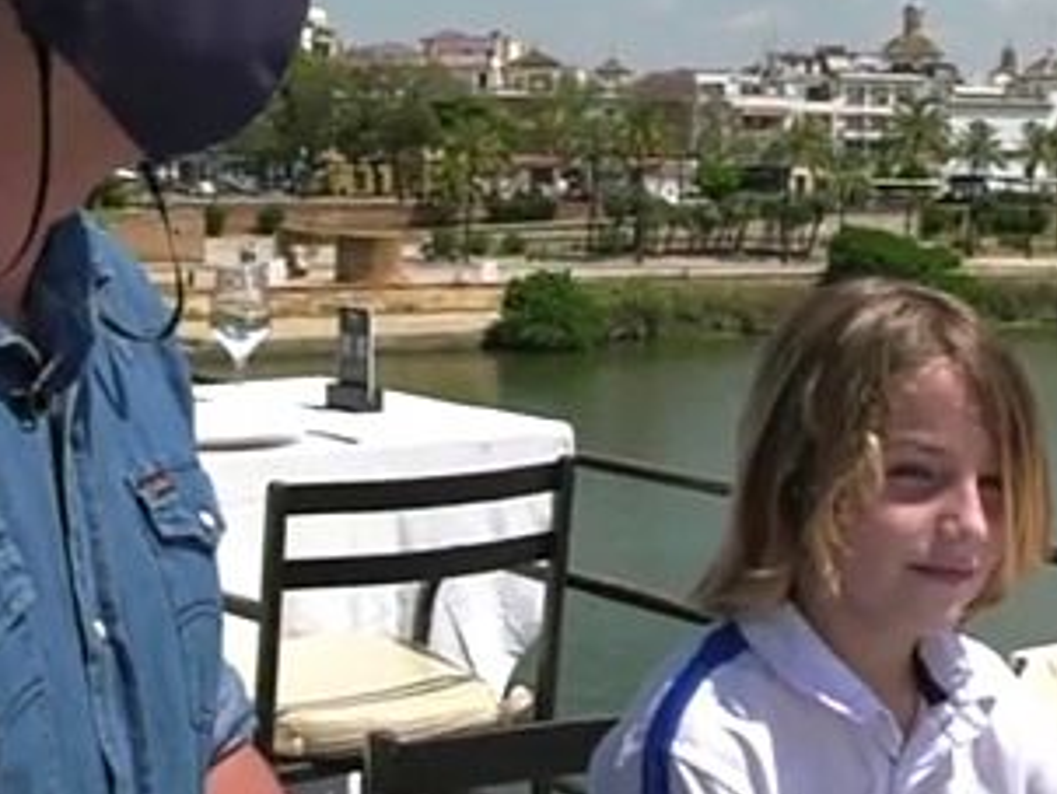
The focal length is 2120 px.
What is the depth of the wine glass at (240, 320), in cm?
530.5
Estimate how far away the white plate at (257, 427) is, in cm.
466.4
